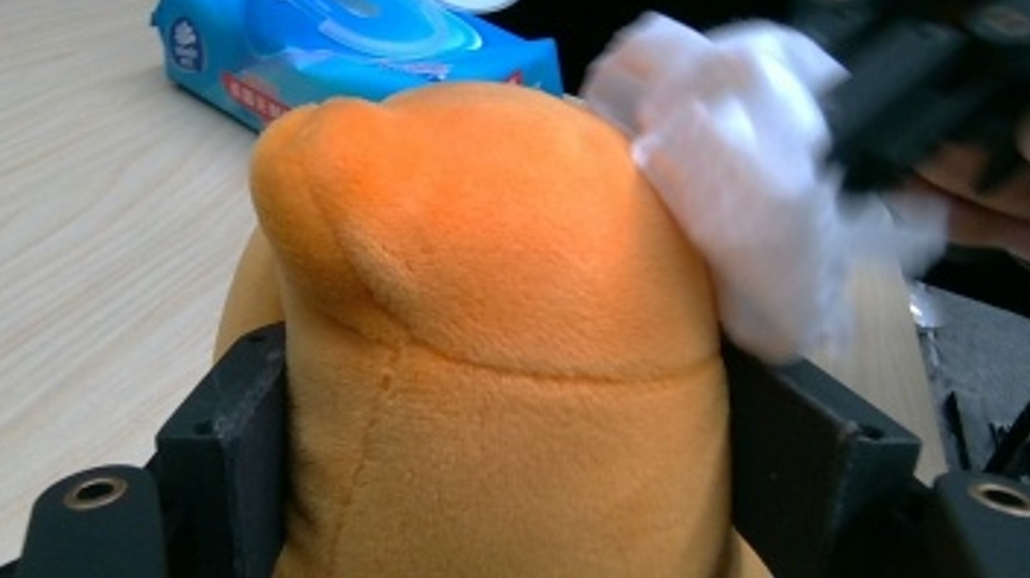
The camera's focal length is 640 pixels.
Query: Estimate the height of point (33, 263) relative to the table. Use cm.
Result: 0.0 cm.
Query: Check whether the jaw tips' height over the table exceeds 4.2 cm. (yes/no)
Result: Yes.
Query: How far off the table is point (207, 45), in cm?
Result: 3.9 cm.
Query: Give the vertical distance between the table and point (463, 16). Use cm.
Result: 6.0 cm.
